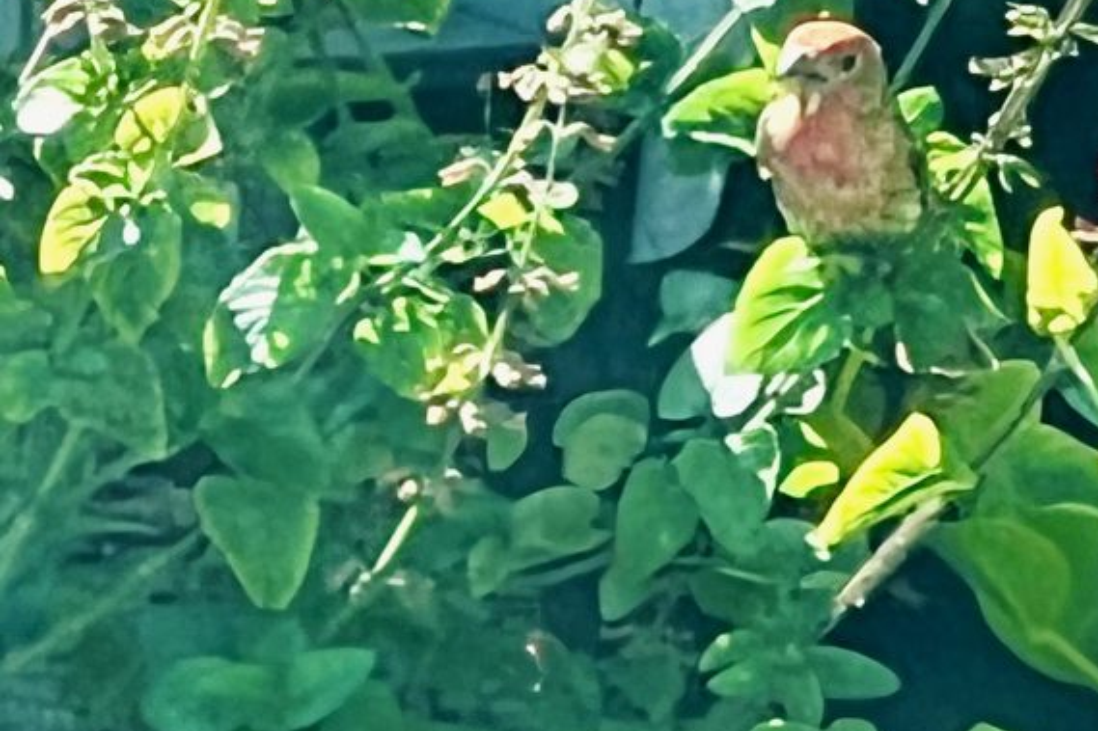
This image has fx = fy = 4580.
Input: Could you tell me how far apart the green leaf seen at (1081, 568) and the yellow-green leaf seen at (886, 481) really are? No need to be exact.
Output: 0.1 m
Input: Distance of the green leaf seen at (1081, 568) from the lens? No need to be exact.
Output: 1.7 m
Input: Length of the straight line joining point (273, 535) and point (70, 581)? No need to be exact.
Output: 0.1 m
Input: In this photo, does point (70, 581) lie less than 0.81 m from the point the shot was taken from?
Output: No
Input: I'm checking: point (334, 712) further than 0.75 m from the camera?
Output: Yes
Input: Let me know the depth of the yellow-green leaf seen at (886, 481). No need to be exact.
Output: 1.6 m
